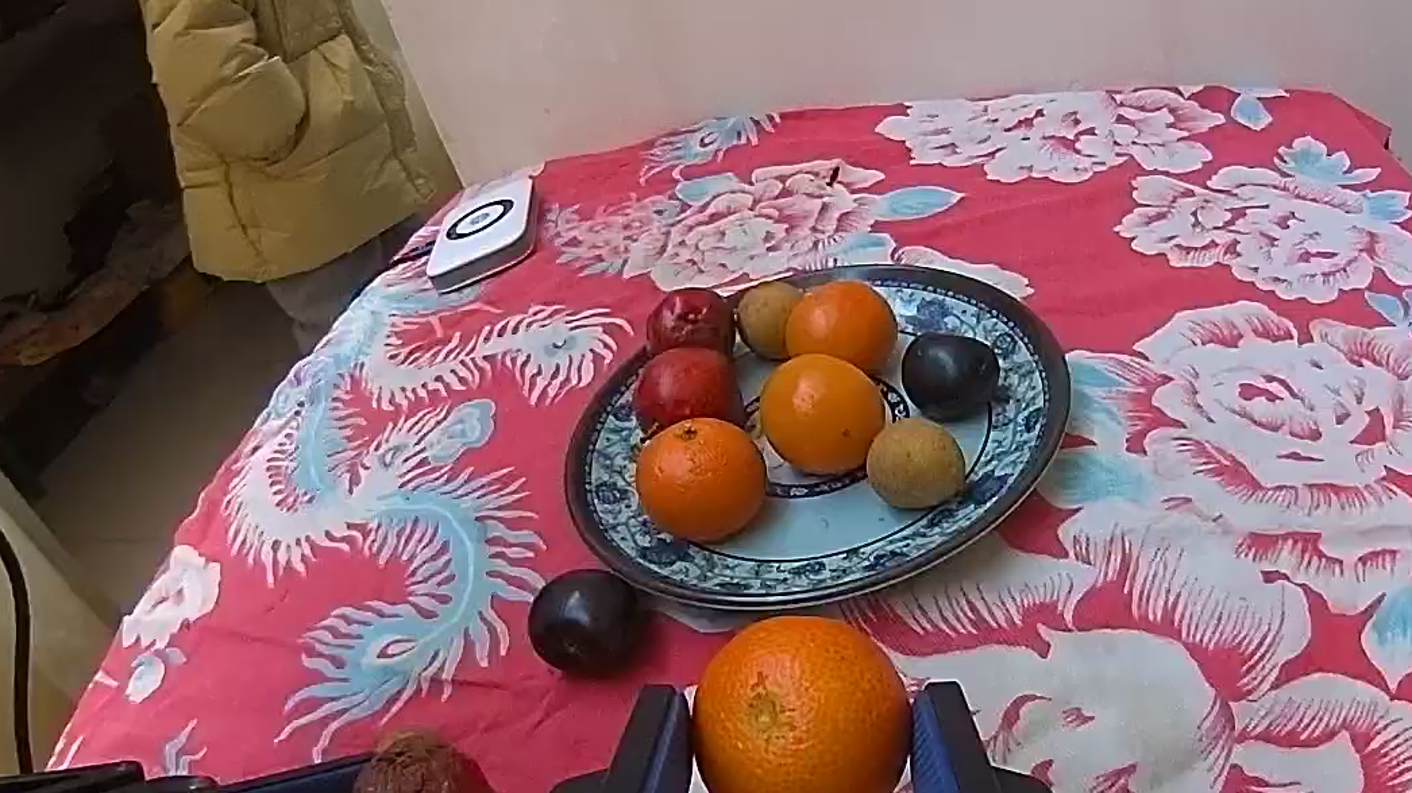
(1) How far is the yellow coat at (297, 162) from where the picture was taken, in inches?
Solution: 30.7 inches
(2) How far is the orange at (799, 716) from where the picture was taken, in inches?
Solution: 4.3 inches
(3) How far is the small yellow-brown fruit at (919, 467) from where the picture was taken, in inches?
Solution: 7.9 inches
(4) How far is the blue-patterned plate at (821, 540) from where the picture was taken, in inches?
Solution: 8.4 inches
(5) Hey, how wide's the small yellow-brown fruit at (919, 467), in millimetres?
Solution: 23 millimetres
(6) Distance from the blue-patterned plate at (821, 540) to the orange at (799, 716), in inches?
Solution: 4.2 inches
